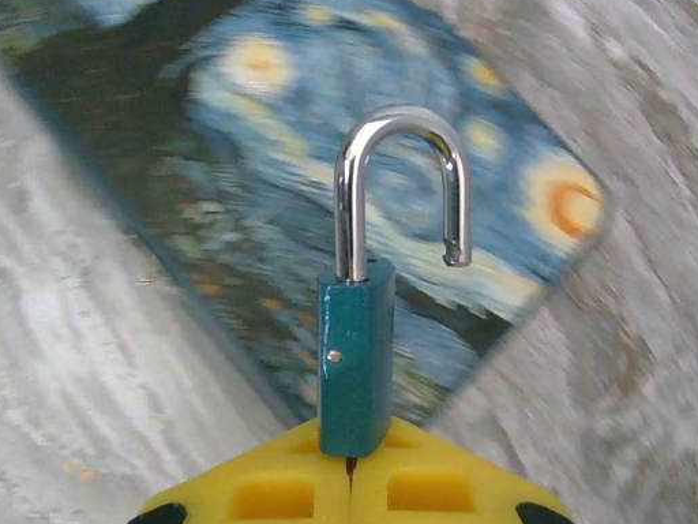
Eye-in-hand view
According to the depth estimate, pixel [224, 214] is 14.8cm from the camera.
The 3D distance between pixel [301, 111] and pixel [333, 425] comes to 11.2cm.
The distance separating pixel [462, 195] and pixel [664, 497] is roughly 21.8cm.
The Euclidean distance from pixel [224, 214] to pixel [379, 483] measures 9.7cm.
